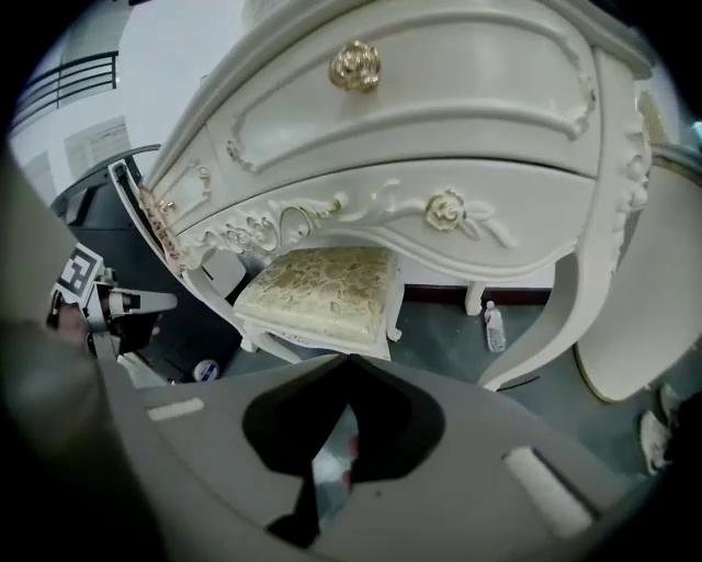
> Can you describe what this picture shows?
A wide-angle view past a gripper shows an ornate white table with drawers, a padded stool beneath it and a plastic bottle on the floor.
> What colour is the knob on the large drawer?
The knob is gold.
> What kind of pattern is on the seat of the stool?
The seat has a floral or leafy pattern.
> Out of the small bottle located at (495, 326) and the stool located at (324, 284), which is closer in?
The stool.
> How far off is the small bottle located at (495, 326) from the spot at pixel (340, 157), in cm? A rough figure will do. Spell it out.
Seventy-six centimetres.
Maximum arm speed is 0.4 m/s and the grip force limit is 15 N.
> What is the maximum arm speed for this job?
0.4 m/s
